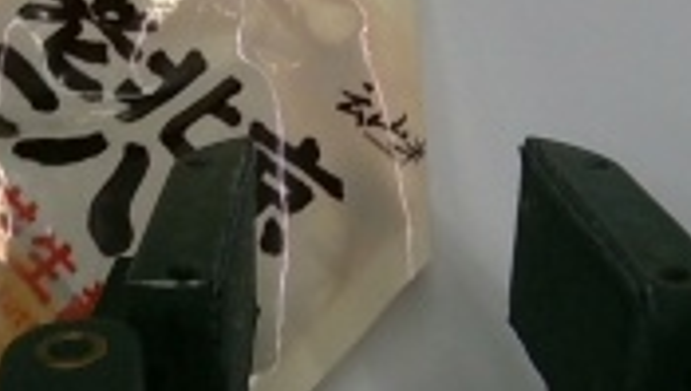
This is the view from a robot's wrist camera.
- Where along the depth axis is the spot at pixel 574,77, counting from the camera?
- 5.6 inches
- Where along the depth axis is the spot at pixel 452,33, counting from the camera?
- 5.7 inches
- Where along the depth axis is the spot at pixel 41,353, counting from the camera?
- 2.7 inches
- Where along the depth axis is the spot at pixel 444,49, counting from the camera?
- 5.7 inches
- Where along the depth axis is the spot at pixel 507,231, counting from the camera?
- 5.2 inches
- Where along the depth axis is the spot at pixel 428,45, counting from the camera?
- 5.7 inches
